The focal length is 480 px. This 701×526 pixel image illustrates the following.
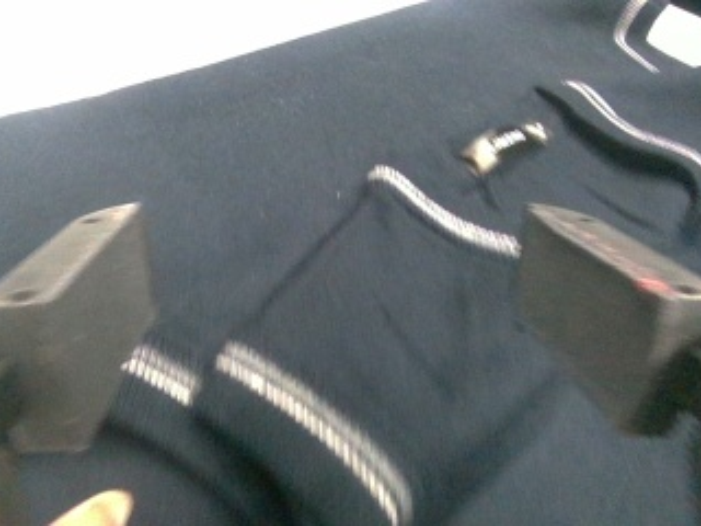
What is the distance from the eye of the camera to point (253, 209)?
19.7 centimetres

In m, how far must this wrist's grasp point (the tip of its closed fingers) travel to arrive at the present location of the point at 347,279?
0.080

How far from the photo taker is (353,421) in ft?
0.497

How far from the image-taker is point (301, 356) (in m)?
0.161

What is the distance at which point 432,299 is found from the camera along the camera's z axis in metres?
0.191

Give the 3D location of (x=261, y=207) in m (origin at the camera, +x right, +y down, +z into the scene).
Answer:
(-0.038, -0.024, 0.198)

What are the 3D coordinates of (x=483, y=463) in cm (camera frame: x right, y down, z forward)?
(4.2, 6.4, 15.5)

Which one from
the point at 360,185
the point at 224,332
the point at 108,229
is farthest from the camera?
the point at 360,185

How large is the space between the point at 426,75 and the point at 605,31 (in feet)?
0.577

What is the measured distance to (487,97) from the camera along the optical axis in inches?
11.53

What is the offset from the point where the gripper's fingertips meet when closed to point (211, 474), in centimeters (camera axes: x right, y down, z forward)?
(-3.4, 6.4, 2.3)

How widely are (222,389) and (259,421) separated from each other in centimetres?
1.6

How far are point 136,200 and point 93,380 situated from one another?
0.124 m

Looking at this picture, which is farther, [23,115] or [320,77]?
[320,77]

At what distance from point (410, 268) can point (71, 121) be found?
0.156 m

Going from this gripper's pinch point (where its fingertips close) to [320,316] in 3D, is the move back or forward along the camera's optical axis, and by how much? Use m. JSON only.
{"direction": "forward", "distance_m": 0.066}

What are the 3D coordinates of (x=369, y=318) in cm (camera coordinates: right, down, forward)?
(0.6, 2.1, 17.8)

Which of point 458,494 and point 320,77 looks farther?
point 320,77

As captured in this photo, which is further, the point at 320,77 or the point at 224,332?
the point at 320,77

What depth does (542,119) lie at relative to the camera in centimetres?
29.1

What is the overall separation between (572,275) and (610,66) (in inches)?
12.92

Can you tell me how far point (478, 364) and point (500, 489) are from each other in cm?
4.3

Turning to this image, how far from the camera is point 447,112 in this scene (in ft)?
0.899

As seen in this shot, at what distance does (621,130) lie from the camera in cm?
30.0

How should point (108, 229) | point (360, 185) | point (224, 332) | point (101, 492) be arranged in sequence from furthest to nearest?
1. point (360, 185)
2. point (224, 332)
3. point (101, 492)
4. point (108, 229)

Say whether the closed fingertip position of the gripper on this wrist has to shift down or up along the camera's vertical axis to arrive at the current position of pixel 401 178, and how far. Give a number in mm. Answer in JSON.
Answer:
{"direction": "up", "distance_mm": 36}

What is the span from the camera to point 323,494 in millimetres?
134
